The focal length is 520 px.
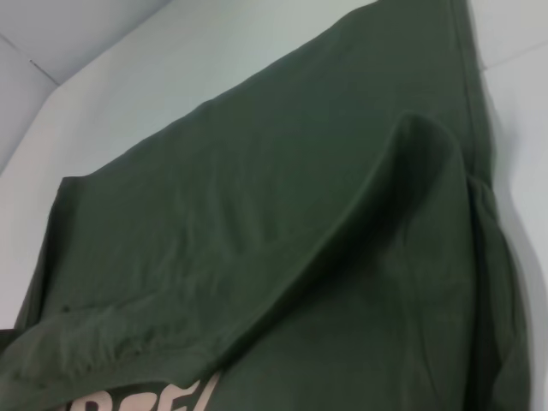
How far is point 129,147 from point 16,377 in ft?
1.018

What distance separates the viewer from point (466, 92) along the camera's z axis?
1.099 feet

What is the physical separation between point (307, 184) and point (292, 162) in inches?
1.50

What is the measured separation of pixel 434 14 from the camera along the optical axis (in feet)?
1.340

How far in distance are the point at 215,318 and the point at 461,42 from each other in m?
0.257

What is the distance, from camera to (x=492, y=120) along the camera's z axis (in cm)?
30.7

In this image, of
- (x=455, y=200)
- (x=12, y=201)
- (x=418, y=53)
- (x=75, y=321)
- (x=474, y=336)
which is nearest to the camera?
(x=474, y=336)

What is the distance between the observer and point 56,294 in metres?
0.517

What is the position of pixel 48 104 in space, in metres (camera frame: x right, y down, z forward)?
(-0.500, -0.226, 1.137)

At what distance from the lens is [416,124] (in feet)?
1.077

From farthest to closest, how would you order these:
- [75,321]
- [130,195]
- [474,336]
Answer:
[130,195], [75,321], [474,336]

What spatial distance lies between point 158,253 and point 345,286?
0.211 metres

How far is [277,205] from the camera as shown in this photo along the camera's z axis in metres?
0.385

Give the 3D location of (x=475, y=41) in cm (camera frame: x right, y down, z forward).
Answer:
(13.6, -11.5, 36.1)

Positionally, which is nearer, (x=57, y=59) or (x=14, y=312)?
(x=14, y=312)

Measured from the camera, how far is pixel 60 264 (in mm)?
556

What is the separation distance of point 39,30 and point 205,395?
1006mm

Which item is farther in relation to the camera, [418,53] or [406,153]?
[418,53]

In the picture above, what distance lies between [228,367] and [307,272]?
2.94 inches

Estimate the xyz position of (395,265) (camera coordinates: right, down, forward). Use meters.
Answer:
(0.063, 0.031, 0.282)

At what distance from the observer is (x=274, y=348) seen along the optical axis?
29.8 centimetres

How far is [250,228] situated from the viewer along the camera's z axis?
388mm

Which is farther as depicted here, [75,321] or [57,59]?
[57,59]
